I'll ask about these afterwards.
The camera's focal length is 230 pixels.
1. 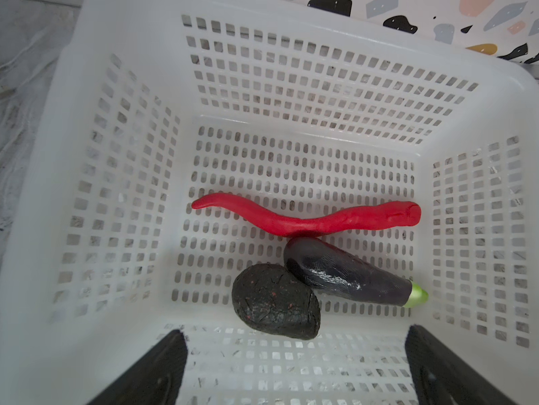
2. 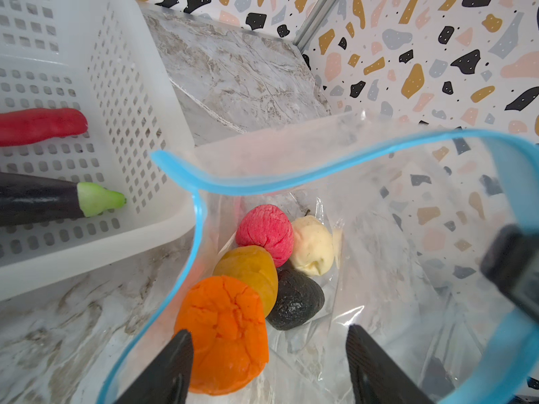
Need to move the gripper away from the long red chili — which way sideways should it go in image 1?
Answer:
Left.
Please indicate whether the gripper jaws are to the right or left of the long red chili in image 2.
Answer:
Right.
